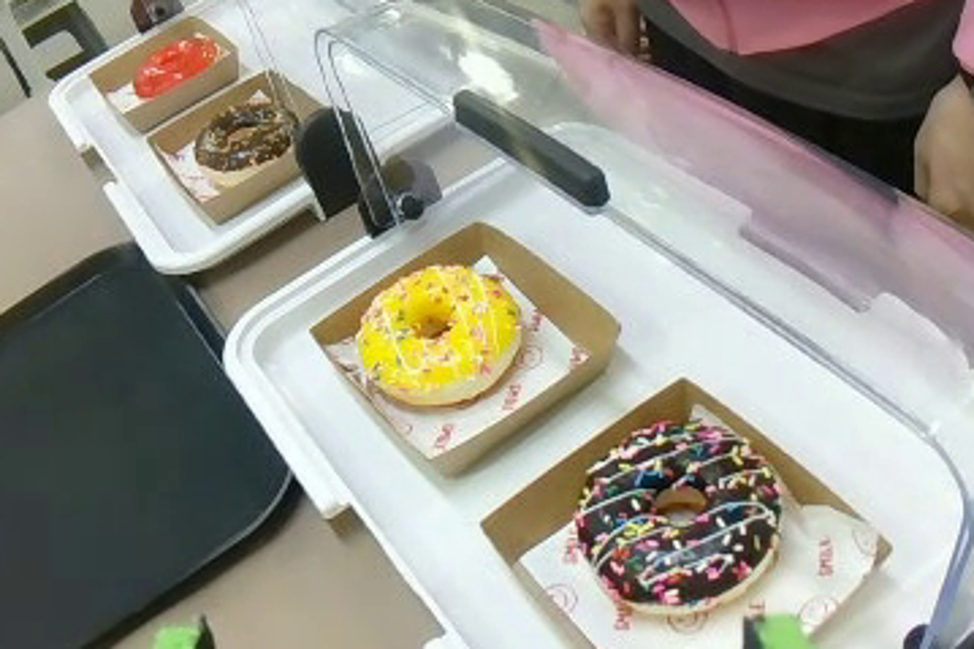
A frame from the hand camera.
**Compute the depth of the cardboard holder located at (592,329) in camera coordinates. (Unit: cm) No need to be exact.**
54 cm from the camera.

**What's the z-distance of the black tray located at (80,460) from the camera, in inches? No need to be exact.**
The black tray located at (80,460) sits about 24 in away.

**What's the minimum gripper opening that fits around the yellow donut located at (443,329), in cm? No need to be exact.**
I'd estimate 9 cm.

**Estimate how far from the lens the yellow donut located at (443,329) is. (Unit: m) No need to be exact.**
Approximately 0.56 m.

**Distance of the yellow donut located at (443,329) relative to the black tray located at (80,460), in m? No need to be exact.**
0.26 m

